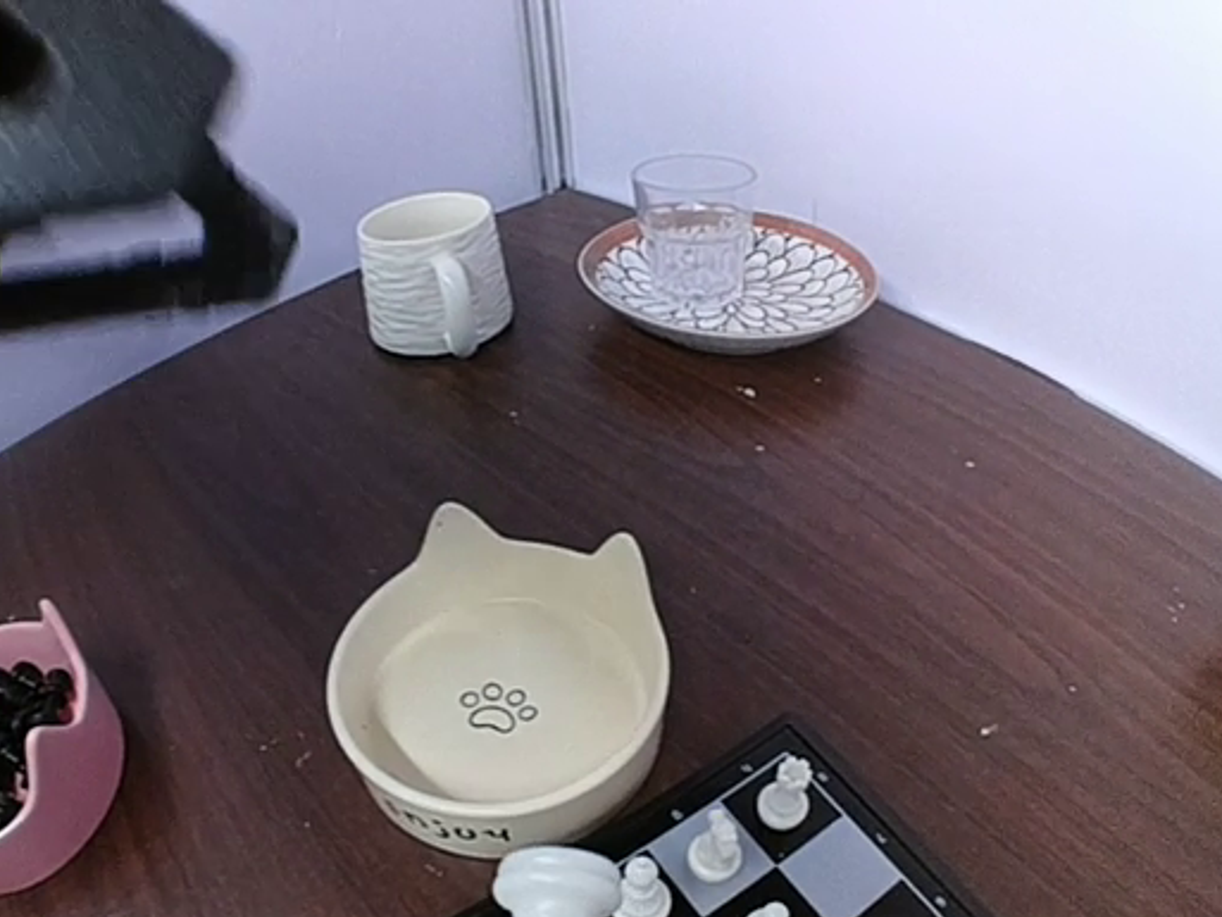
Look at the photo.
required jaw opening for the small cup near x=429, y=248:
9 centimeters
closer to viewer the patterned plate near x=811, y=284 vs the plain white bowl near x=499, y=680:
The plain white bowl
lens-to-small cup near x=429, y=248 distance:
47 centimeters
